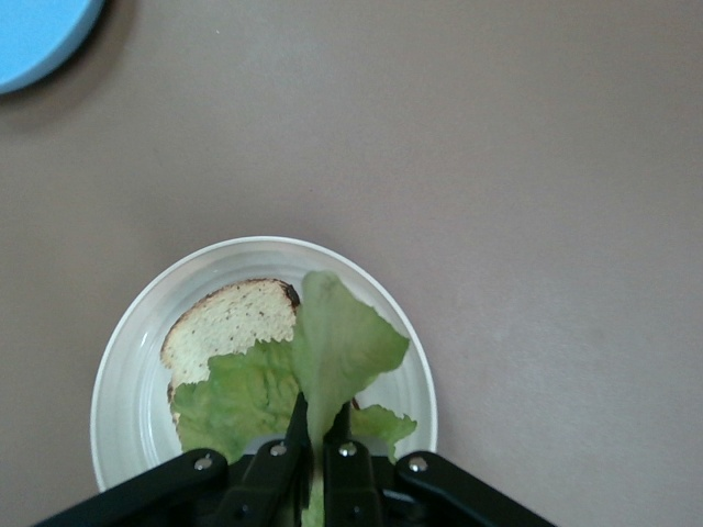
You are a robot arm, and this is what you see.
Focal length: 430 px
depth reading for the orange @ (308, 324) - orange not visible
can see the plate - yes
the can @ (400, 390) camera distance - not in frame
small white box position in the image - can't see any small white box
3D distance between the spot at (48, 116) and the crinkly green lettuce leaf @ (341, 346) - 31.5 cm
